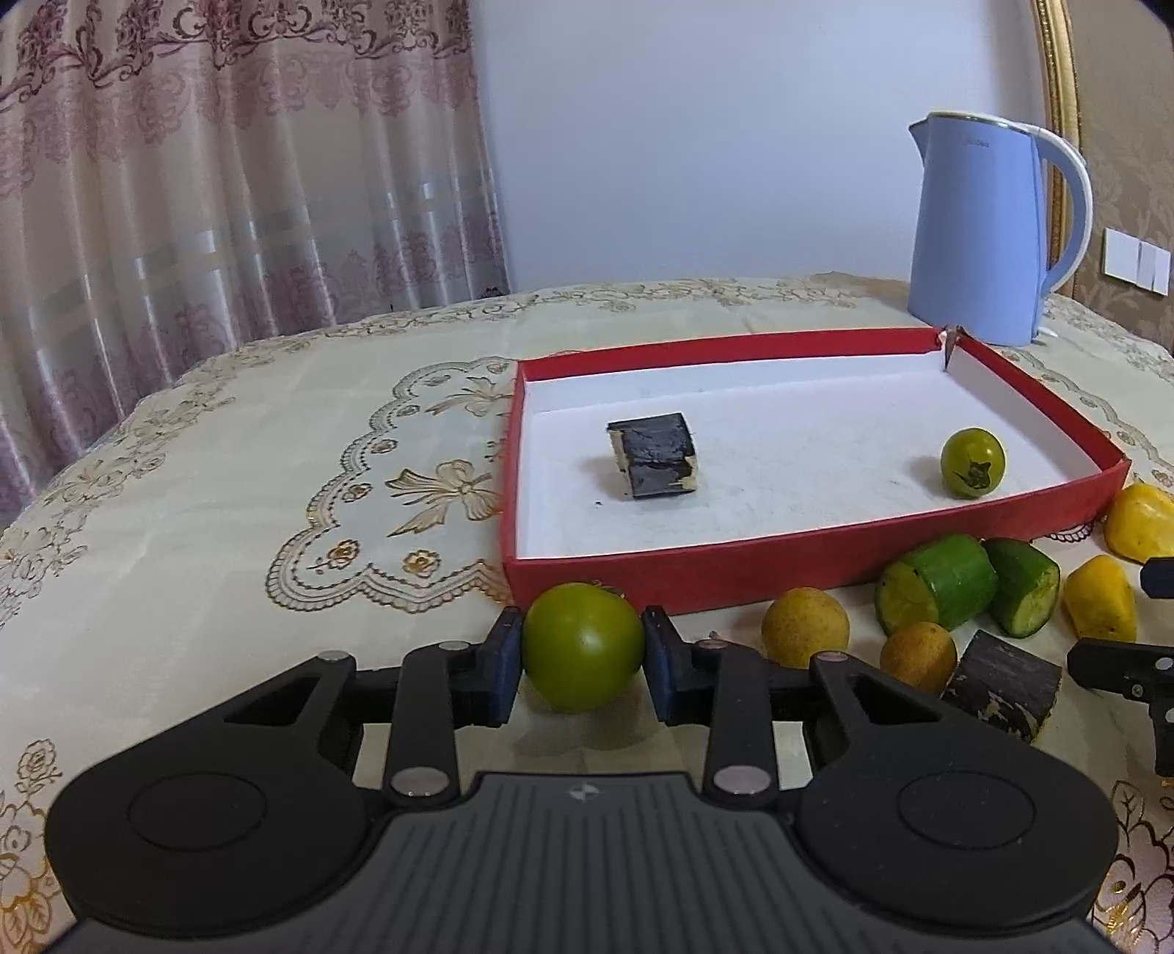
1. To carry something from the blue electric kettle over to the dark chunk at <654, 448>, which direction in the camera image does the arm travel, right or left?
Left.
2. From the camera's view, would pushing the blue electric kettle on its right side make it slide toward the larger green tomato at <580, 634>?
Yes.
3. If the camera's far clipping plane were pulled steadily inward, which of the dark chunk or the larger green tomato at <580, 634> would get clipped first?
The dark chunk.
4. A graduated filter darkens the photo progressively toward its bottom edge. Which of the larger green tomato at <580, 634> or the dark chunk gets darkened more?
The larger green tomato.
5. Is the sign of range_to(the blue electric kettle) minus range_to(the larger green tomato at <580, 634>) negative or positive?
Positive.
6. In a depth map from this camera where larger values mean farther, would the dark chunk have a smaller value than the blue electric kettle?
Yes.
